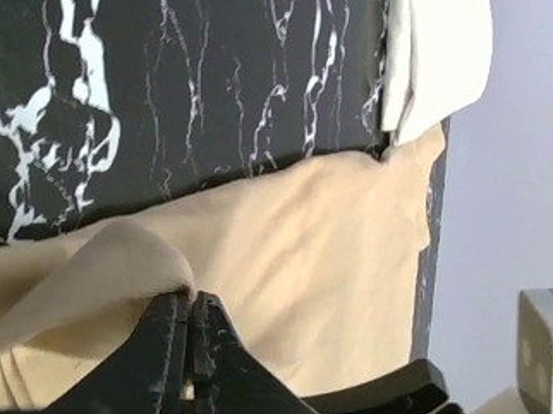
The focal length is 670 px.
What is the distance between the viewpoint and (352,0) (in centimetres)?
43.3

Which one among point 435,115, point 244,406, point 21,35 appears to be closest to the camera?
point 244,406

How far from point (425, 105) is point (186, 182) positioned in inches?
12.67

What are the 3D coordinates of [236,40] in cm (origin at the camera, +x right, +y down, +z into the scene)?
(-1.9, -7.6, 30.8)

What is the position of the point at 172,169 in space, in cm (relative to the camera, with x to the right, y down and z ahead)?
(-4.3, -1.6, 27.5)

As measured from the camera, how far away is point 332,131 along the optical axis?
434 millimetres

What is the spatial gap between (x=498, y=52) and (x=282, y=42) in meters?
0.489

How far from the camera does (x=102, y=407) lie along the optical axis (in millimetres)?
79

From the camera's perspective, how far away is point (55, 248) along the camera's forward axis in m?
0.205

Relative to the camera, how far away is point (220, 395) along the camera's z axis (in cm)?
8.6

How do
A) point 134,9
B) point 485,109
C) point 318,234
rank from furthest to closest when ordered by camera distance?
1. point 485,109
2. point 318,234
3. point 134,9

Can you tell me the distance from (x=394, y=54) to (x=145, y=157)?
0.297 m

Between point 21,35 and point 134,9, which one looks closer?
point 21,35

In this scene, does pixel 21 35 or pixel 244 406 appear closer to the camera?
pixel 244 406

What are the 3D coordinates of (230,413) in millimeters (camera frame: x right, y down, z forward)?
(-6, 25, 80)

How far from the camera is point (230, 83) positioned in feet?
1.012

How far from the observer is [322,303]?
451mm

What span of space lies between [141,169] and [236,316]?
0.373 ft

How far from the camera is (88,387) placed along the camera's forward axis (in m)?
0.087

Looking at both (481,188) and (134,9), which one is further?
(481,188)

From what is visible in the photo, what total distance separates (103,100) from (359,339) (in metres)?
0.372

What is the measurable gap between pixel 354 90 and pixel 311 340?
169 millimetres

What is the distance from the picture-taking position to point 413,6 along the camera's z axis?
1.644 ft
